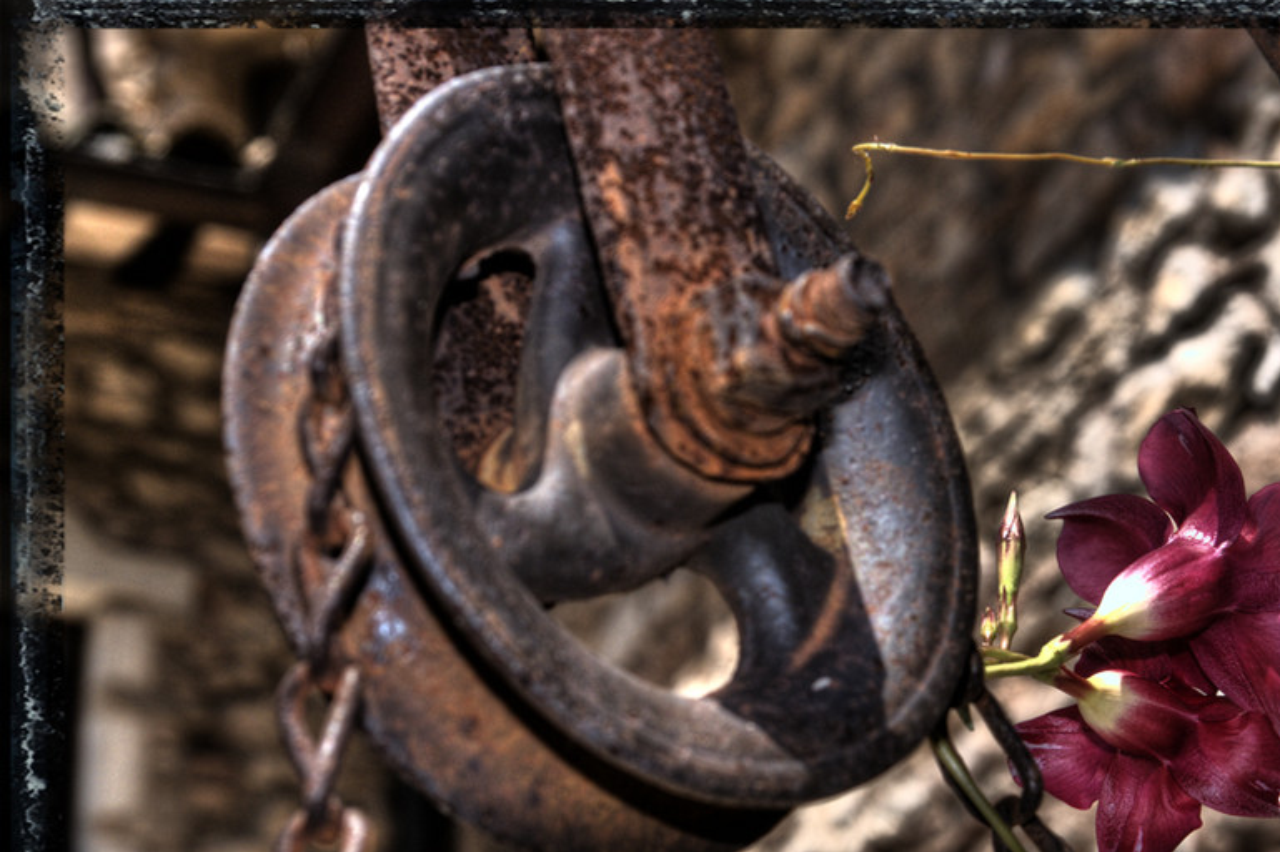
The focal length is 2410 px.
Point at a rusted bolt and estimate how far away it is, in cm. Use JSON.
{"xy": [781, 351], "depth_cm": 54.0}
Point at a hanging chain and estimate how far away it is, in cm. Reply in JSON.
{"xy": [342, 713], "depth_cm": 53.1}
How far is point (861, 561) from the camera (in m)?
0.603
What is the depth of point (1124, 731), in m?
0.668
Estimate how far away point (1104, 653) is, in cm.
68.6
